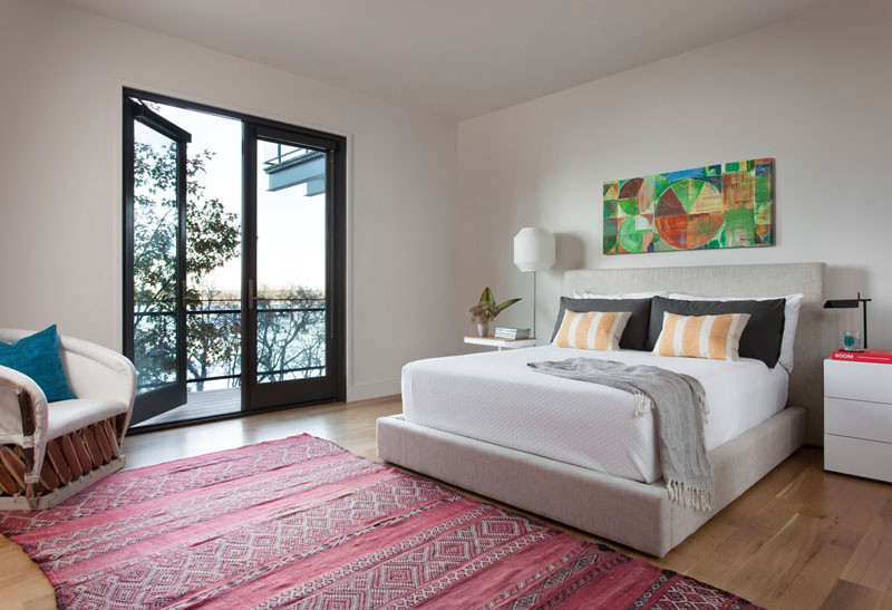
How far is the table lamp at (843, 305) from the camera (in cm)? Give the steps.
Edges: (823, 303), (867, 347)
Actual size ≈ 34.5 cm
Size in pixels = sqrt((867 - 823)^2 + (347 - 303)^2) = 62 px
Focal length ≈ 540 px
Distance from the camera = focal length * actual size / size in pixels = 540 * 34.5 / 62 = 300.5 cm
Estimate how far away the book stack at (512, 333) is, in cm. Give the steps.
Edges: (494, 333), (530, 334)
Actual size ≈ 31.1 cm
Size in pixels = sqrt((530 - 494)^2 + (334 - 333)^2) = 36 px
Distance from the camera = focal length * actual size / size in pixels = 540 * 31.1 / 36 = 466.5 cm
